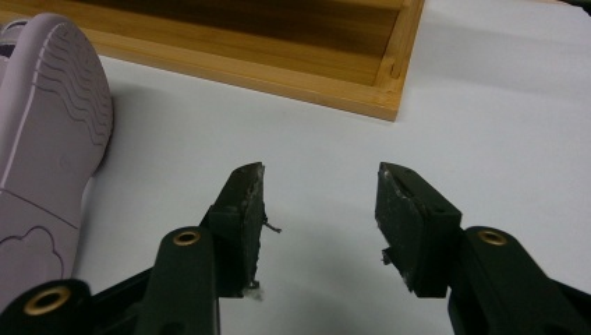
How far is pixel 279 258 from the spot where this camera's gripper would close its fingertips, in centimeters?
4.9

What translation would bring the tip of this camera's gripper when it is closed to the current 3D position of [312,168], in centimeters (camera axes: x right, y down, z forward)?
(0.2, -0.8, 6.5)

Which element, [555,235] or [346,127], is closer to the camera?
[555,235]

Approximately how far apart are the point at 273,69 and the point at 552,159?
0.616 feet

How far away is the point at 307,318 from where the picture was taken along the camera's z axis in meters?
0.127

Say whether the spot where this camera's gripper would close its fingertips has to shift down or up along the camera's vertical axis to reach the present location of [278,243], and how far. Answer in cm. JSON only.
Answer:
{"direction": "down", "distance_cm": 2.9}

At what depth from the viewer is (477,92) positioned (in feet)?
0.715

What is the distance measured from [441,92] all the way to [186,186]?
0.610 ft

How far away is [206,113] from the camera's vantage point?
0.208 metres

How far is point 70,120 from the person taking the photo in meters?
0.146

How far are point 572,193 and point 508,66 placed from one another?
0.121m

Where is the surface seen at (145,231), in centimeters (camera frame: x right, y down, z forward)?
(-7.5, 3.2, 15.3)

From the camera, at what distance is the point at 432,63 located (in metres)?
0.242

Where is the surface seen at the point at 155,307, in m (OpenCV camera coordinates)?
(-0.024, 0.024, 0.051)

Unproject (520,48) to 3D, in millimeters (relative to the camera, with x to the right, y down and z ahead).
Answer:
(192, -102, 254)

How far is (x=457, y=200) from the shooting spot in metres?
0.162

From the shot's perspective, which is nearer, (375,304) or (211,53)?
(375,304)

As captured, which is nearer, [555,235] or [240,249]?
[240,249]

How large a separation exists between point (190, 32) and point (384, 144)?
0.653 ft

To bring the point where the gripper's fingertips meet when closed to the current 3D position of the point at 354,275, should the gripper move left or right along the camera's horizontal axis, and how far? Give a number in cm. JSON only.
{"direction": "right", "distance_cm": 1.9}

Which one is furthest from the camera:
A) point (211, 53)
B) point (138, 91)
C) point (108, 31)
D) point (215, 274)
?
point (108, 31)

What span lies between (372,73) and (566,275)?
0.163m

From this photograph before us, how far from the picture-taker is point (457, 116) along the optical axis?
0.203 m

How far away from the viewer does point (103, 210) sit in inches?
6.34

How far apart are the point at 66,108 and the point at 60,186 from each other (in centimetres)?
3.9

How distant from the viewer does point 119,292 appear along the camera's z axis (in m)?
0.064

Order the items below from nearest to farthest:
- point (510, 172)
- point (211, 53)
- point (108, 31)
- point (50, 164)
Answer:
point (50, 164), point (510, 172), point (211, 53), point (108, 31)
